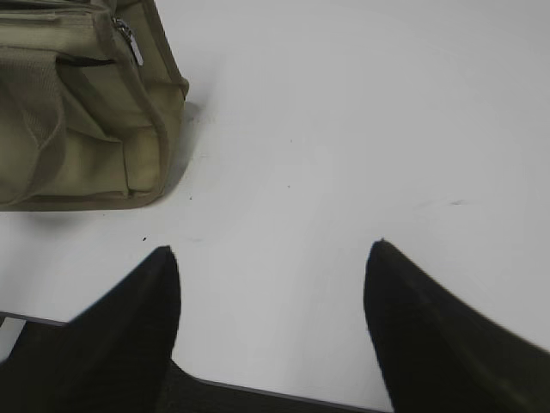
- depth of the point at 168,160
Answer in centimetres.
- The point at 168,160 sits about 39.4 cm away.
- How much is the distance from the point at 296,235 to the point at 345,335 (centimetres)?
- Around 9.5 cm, point to point.
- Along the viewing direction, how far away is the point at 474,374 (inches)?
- I'd estimate 2.5 in.
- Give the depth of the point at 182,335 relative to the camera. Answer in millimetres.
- Approximately 335 mm.
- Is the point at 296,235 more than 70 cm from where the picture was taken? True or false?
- false
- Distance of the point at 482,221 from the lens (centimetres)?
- Roughly 36.9 cm.
